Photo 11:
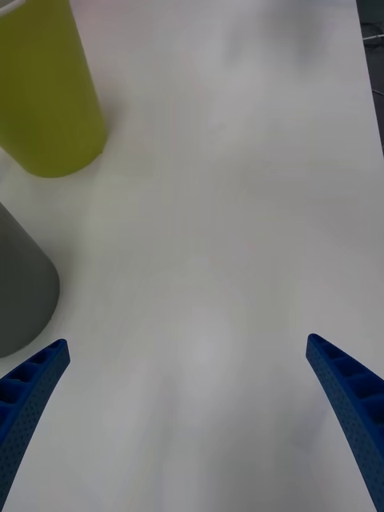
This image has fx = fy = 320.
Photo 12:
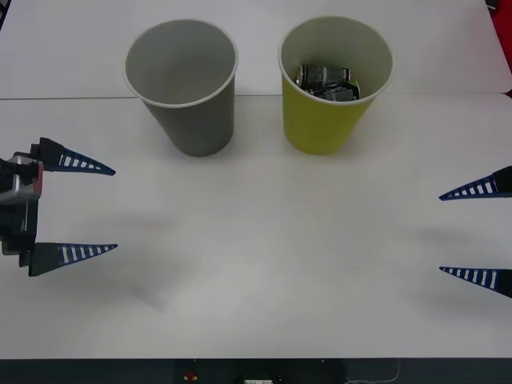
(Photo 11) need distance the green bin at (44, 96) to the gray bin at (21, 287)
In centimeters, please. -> Measured in 3D, the distance from the green bin at (44, 96) to the gray bin at (21, 287) is 23.2 centimetres.
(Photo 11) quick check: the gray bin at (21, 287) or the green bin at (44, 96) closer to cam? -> Of the gray bin at (21, 287) and the green bin at (44, 96), nearest the camera position is the gray bin.
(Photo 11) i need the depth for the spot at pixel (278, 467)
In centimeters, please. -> Seen from the camera, the spot at pixel (278, 467) lies at a depth of 30.7 centimetres.
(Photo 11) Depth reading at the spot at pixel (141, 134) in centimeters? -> Looking through the camera, the spot at pixel (141, 134) is about 51.3 centimetres away.
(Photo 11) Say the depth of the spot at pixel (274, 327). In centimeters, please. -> The spot at pixel (274, 327) appears at a camera distance of 36.3 centimetres.
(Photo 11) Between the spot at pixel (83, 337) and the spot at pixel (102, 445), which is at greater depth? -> Seen from the camera, of the spot at pixel (83, 337) and the spot at pixel (102, 445) the further one is the spot at pixel (83, 337).
